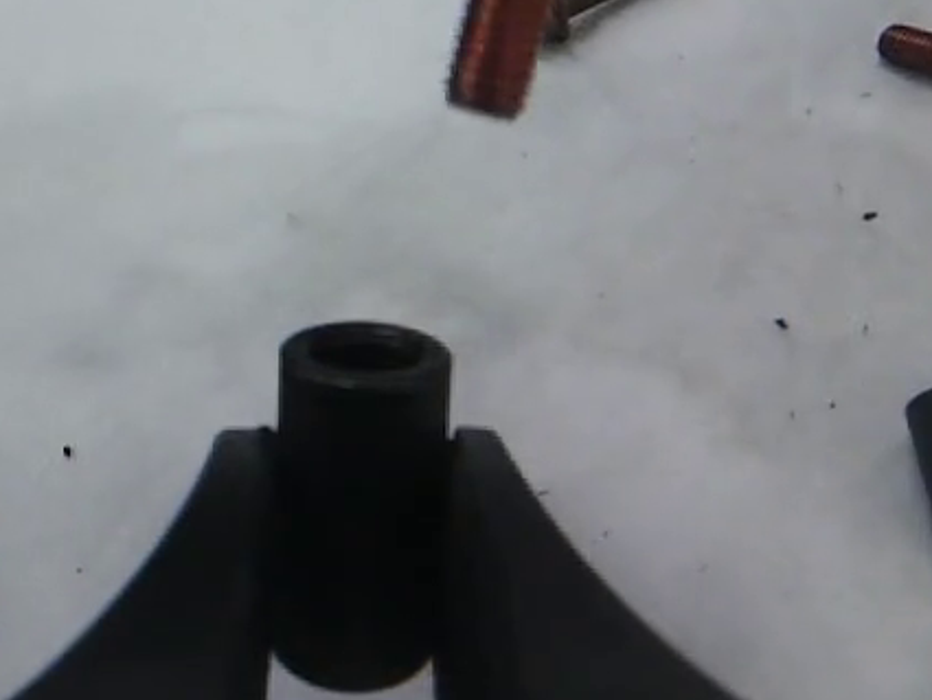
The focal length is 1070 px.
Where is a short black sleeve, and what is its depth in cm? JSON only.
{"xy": [365, 402], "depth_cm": 10.1}
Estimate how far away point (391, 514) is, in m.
0.10
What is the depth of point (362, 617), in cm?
10.5
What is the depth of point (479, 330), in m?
0.27
